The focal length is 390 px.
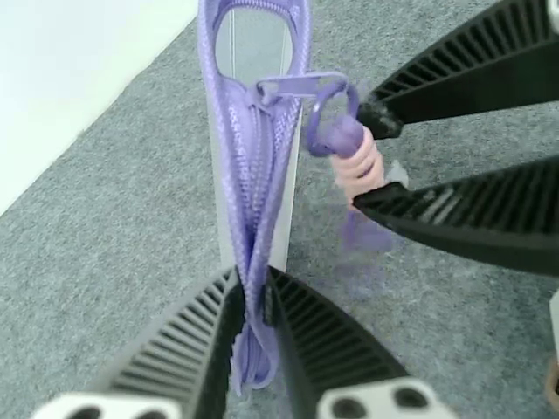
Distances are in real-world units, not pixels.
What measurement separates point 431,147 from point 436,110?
221 millimetres

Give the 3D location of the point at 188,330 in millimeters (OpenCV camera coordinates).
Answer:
(-22, 29, 95)

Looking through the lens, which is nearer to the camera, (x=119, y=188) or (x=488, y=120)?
(x=488, y=120)

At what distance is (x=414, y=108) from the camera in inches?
4.81

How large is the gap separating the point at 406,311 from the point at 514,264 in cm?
18.8

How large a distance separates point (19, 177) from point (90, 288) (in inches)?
7.38

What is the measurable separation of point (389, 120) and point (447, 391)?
18.1cm

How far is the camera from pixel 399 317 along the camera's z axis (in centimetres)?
26.0

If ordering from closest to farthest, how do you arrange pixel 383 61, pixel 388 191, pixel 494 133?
1. pixel 388 191
2. pixel 494 133
3. pixel 383 61

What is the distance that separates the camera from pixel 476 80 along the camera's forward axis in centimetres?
10.6

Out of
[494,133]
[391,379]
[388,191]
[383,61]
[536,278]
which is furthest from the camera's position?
[383,61]

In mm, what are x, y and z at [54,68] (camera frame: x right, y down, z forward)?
(-243, -153, 429)

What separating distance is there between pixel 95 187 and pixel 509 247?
0.41 m

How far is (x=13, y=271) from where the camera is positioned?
38.1 cm

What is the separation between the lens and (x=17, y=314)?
35.1 centimetres

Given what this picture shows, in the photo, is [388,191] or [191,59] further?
[191,59]

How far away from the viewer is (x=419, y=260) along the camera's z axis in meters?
0.28

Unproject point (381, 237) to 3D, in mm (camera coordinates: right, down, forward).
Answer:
(77, 21, 294)

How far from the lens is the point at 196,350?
3.49 inches

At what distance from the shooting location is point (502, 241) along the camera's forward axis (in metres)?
0.09

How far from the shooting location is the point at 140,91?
0.49 meters

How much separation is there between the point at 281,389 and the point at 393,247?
124 millimetres

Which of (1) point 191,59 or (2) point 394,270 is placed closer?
(2) point 394,270
